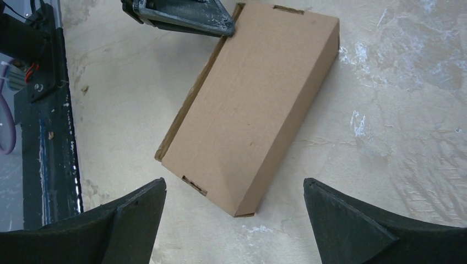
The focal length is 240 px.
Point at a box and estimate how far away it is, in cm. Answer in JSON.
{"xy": [234, 128], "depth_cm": 20.6}
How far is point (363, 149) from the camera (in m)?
0.212
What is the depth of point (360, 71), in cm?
22.7
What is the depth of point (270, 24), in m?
0.214
